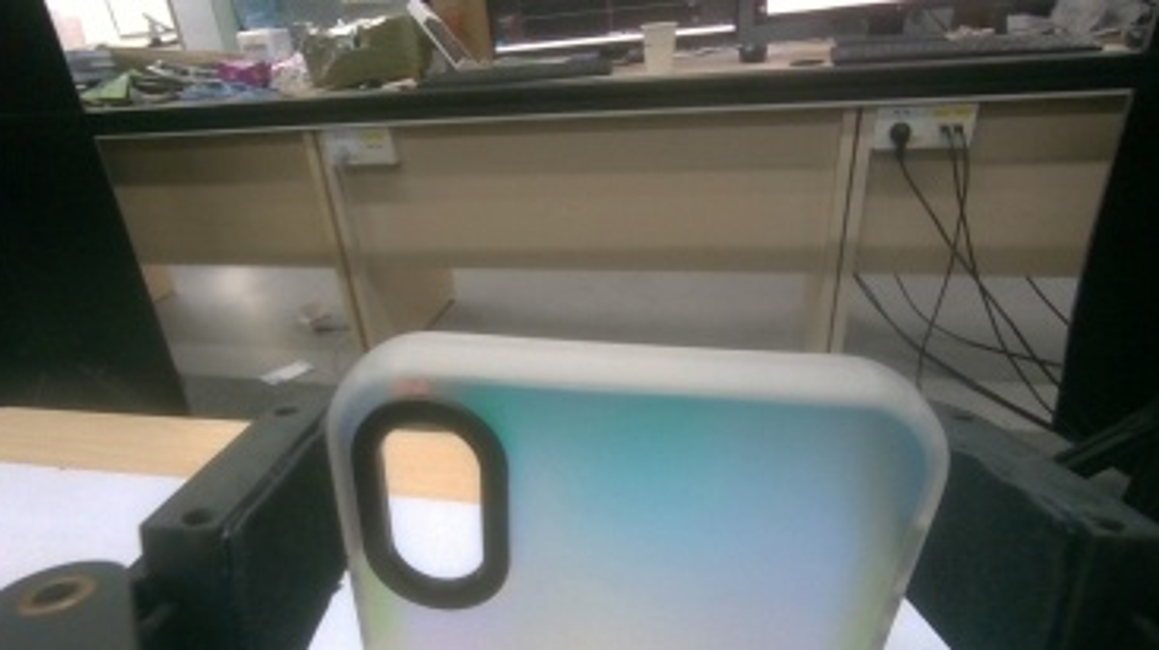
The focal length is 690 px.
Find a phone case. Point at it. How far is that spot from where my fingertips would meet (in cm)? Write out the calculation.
Where the fingertips would meet: pixel (604, 419), depth ≈ 11.2 cm
Phone case: pixel (655, 553), depth ≈ 7.9 cm
Ahead = object depth - fingertip depth = 7.9 - 11.2 = -3.3 cm
Right of the fingertips ≈ 0.3 cm
Down from the fingertips ≈ 1.3 cm
Total distance = √(ahead² + right² + down²) = √((-3.3)² + 0.3² + 1.3²) = 3.6 cm
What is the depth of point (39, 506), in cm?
44.9
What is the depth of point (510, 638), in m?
0.086
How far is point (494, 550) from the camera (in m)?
0.080
